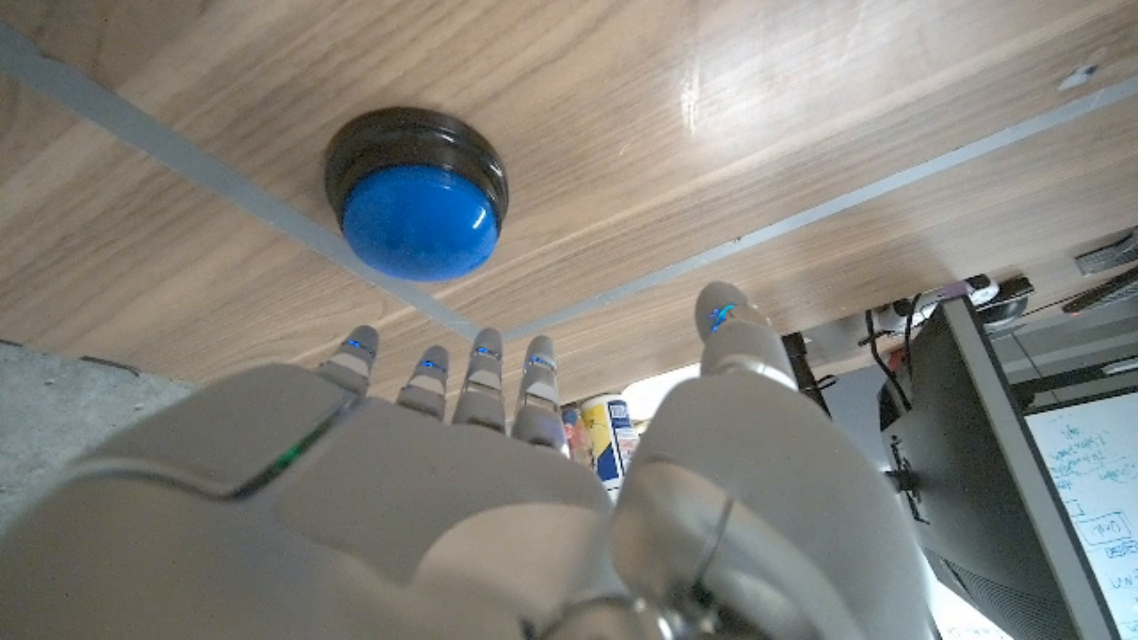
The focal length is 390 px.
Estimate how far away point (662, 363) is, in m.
0.517
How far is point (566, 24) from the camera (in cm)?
15.3
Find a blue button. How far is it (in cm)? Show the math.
Location: (420, 223)
Edges: (344, 223), (495, 223)
Apparent size = 495 - 344 = 151 px
Physical size ≈ 6.8 cm
Distance from the camera = focal length × physical size / apparent size = 390 × 6.8 / 151 = 17.6 cm
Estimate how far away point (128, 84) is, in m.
0.144
